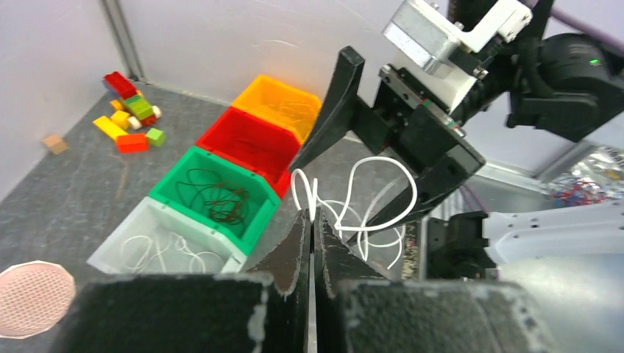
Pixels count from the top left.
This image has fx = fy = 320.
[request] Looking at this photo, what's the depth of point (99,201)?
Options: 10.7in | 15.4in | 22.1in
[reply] 22.1in
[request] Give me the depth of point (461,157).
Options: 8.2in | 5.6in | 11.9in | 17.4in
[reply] 8.2in
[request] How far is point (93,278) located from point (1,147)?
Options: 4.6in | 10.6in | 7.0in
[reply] 10.6in
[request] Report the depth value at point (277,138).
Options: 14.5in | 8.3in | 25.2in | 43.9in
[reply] 25.2in
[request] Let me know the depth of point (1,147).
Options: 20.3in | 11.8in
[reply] 20.3in
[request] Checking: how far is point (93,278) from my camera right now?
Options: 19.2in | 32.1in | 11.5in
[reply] 19.2in
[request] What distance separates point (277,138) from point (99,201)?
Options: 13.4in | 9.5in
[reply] 13.4in
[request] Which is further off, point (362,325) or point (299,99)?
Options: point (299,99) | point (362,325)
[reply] point (299,99)
